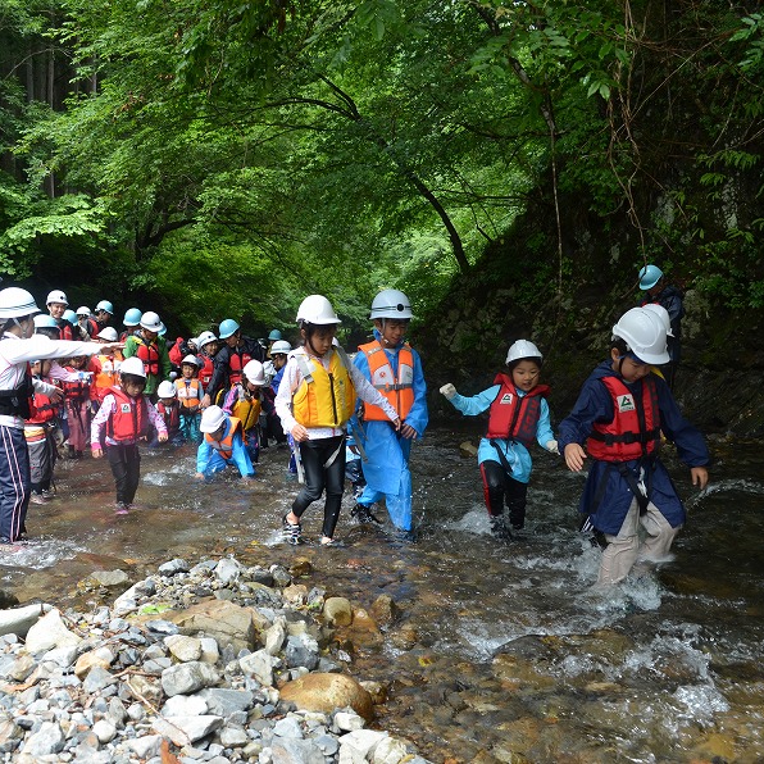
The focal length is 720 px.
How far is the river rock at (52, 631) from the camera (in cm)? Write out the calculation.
Opposite edges: (26, 649), (63, 620)
Real size ≈ 24.4 cm
Size in the image = √((63 - 26)² + (649 - 620)²) = 47 px
Depth = focal length · real size / size in the image = 720 · 24.4 / 47 = 373.8 cm
